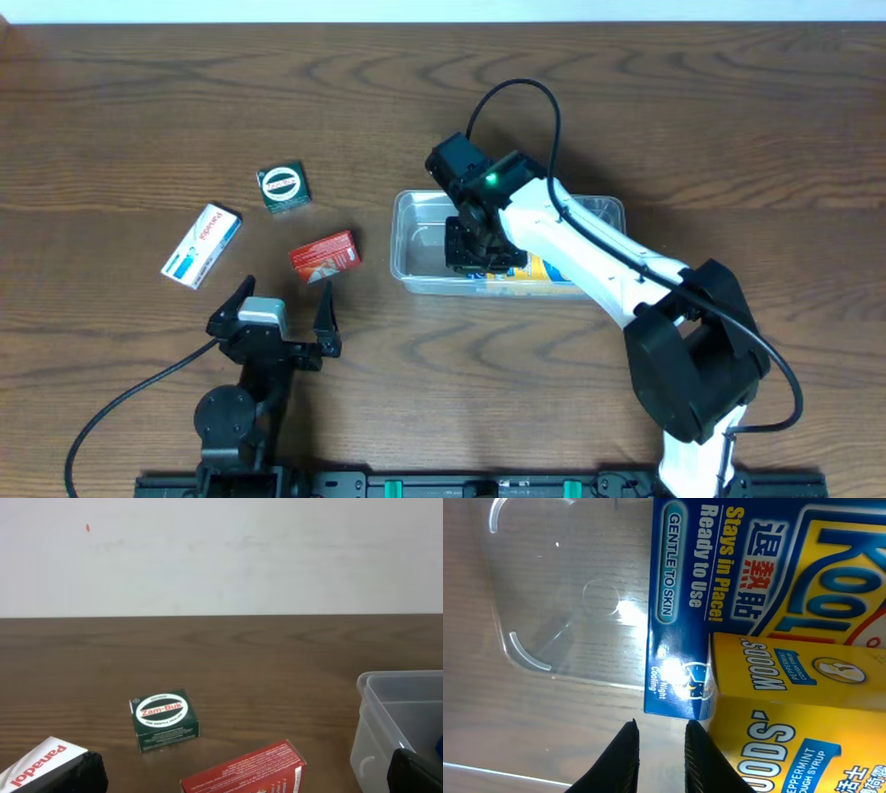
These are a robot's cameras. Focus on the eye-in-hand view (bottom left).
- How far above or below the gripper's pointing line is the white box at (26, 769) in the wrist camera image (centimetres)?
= down 12.6
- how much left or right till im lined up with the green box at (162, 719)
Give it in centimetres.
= left 8.1
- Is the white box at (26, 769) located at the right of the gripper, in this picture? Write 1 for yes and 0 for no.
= 0
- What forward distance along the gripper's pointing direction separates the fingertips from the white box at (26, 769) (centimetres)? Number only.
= 11.7
